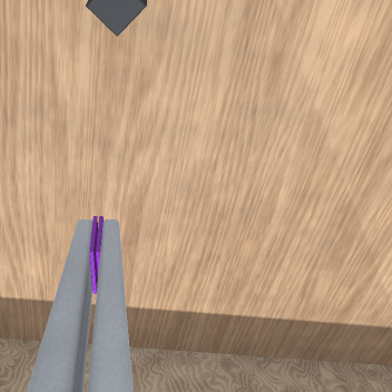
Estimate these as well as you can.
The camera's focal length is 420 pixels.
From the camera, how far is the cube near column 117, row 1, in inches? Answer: 13 in.
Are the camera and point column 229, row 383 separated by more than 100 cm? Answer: No.
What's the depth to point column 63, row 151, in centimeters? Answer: 46 cm.
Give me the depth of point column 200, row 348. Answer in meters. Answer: 0.72 m.
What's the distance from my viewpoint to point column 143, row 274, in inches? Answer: 23 in.
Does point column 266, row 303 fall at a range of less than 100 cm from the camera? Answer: Yes.
